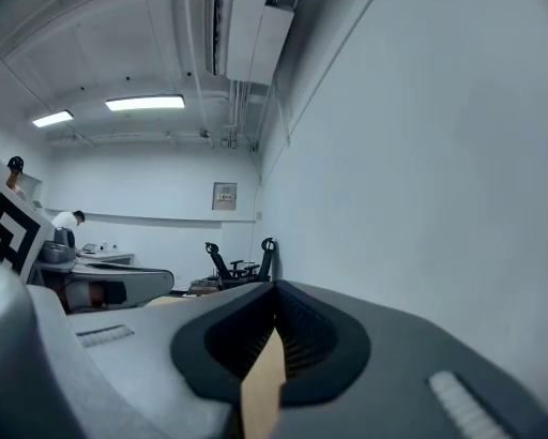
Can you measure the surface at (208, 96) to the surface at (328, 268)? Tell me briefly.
Around 8.6 feet.

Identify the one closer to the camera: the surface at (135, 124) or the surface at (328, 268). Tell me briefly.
I'd say the surface at (328, 268).

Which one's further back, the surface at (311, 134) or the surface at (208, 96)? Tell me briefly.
The surface at (208, 96), it's more distant.

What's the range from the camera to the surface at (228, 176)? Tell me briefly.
10.1 feet.

